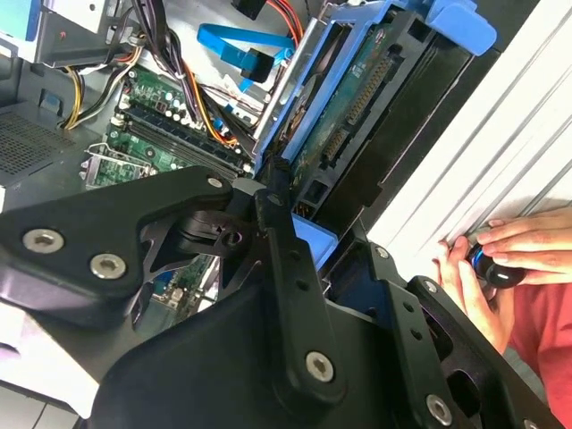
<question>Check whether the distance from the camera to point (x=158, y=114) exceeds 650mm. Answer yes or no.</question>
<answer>no</answer>
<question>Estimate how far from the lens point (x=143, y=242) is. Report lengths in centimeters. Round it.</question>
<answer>9cm</answer>
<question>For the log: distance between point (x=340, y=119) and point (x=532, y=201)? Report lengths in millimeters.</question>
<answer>419mm</answer>
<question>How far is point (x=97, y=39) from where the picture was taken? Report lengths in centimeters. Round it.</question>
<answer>29cm</answer>
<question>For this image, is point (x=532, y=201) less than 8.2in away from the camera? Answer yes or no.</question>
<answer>no</answer>
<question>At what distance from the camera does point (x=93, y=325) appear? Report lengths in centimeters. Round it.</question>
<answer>6cm</answer>
